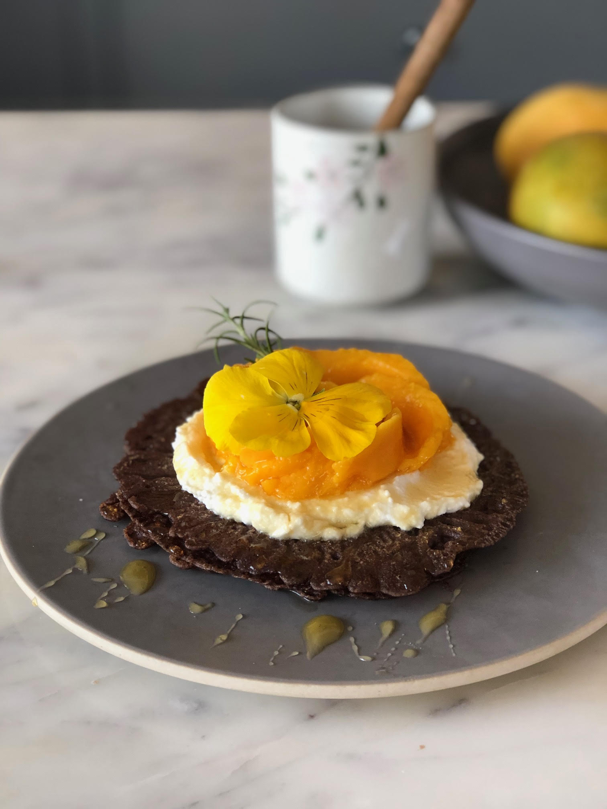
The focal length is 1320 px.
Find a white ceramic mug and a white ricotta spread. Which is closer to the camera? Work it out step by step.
White ceramic mug: at (351, 195), depth ≈ 57.3 cm
White ricotta spread: at (345, 508), depth ≈ 40.7 cm
Depths: 40.7 < 57.3
Answer: white ricotta spread
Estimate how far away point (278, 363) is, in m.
0.421
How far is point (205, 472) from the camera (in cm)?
42.0
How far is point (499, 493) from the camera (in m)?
0.424
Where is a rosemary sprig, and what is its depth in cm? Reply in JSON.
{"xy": [240, 332], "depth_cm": 47.6}
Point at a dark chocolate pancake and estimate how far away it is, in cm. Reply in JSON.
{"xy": [304, 558], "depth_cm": 39.6}
